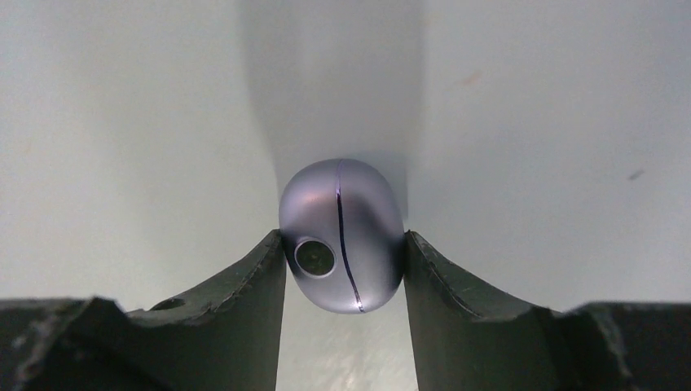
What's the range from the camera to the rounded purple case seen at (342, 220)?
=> approx. 0.127 m
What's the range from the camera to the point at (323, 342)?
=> approx. 0.184 m
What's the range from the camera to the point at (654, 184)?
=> approx. 0.142 m
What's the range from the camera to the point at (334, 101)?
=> approx. 0.135 m
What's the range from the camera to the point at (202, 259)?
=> approx. 0.167 m
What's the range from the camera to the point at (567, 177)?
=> approx. 0.143 m
